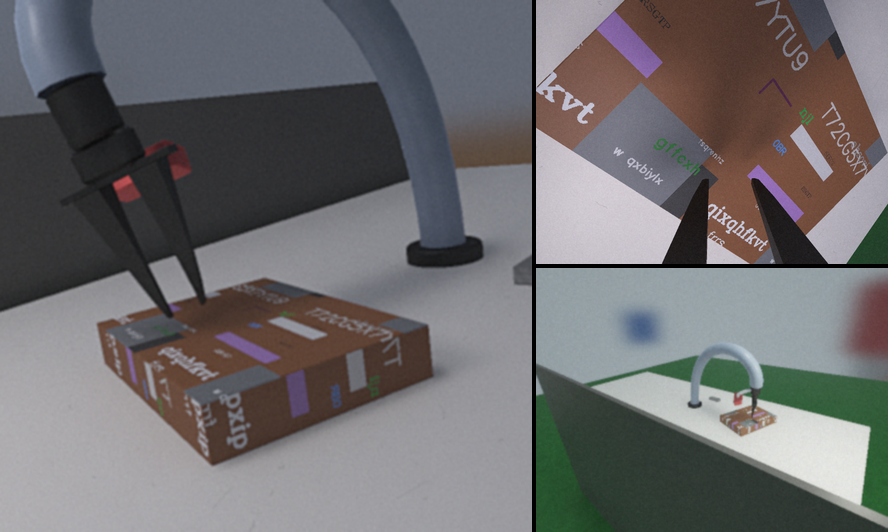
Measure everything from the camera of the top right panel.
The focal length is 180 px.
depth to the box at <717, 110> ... 11.8 centimeters
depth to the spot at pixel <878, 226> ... 202.3 centimeters
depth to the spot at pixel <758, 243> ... 16.5 centimeters
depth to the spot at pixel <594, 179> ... 14.6 centimeters
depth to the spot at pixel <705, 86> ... 11.1 centimeters
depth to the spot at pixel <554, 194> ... 14.1 centimeters
